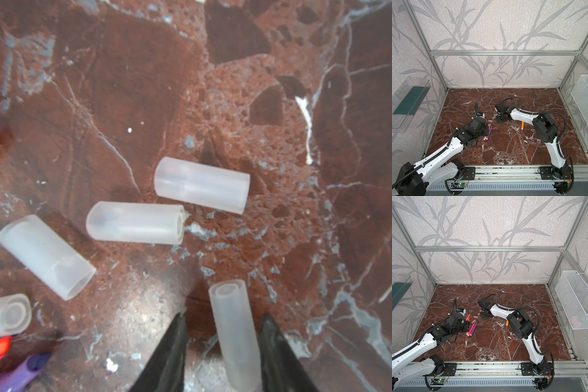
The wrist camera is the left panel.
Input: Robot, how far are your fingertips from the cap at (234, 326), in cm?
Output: It measures 0.8 cm.
